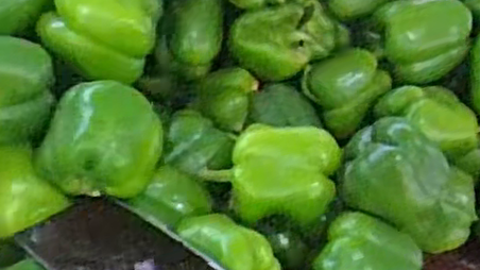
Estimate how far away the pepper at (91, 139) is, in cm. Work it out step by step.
Edges: (35, 152), (162, 152)
Physical size: about 10.2 cm
Size in pixels = 162 - 35 = 127 px
Focal length: about 720 px
Depth = focal length * physical size / size in pixels = 720 * 10.2 / 127 = 57.8 cm
